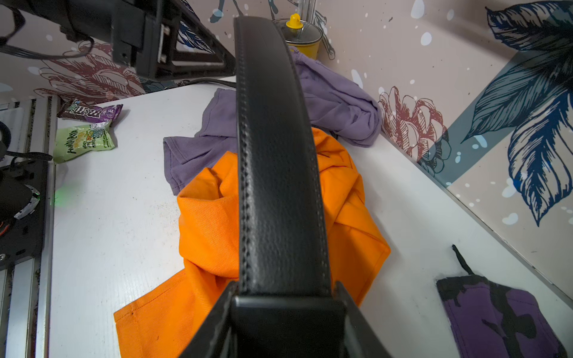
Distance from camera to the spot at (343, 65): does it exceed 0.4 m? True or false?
true
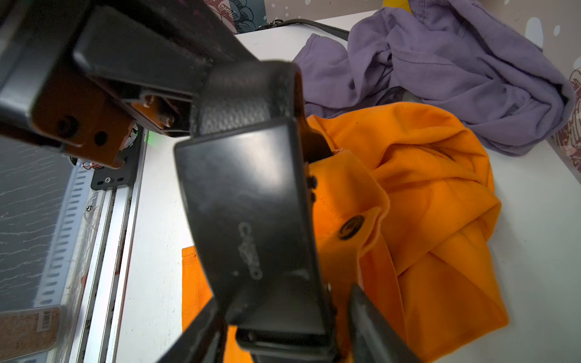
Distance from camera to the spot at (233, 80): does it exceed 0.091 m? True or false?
false
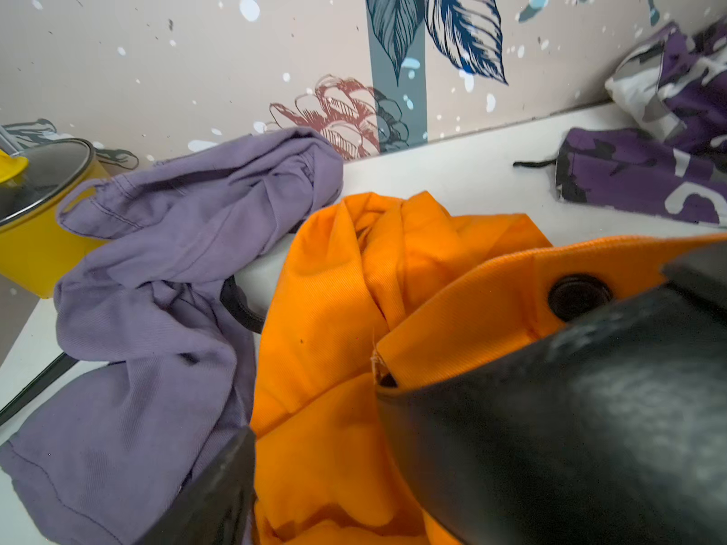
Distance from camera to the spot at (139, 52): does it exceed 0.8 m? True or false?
false
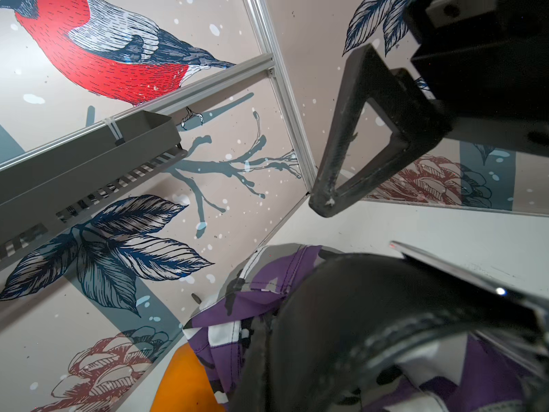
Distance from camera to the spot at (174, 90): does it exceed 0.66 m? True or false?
false
